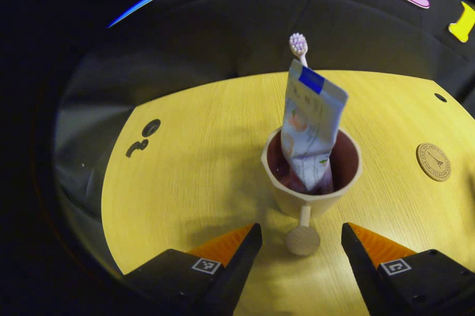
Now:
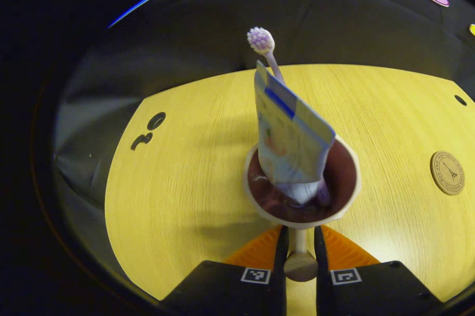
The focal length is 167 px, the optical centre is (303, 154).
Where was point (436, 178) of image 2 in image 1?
[423, 166]
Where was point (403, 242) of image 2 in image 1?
[403, 225]
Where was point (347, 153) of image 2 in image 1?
[348, 138]
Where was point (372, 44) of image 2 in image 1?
[355, 50]
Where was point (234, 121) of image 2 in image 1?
[232, 125]
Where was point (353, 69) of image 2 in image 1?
[337, 74]
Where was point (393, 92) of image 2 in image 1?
[376, 93]
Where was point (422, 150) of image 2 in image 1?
[407, 143]
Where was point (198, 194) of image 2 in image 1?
[201, 195]
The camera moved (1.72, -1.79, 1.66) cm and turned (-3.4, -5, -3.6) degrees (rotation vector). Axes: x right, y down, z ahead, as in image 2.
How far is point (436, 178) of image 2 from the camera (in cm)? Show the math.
In image 1: (423, 166)
Lens distortion: too large to triangulate
Depth by eye ≈ 20.4 cm
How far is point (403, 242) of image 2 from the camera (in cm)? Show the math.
In image 1: (403, 225)
Lens distortion: too large to triangulate
Depth by eye ≈ 16.0 cm
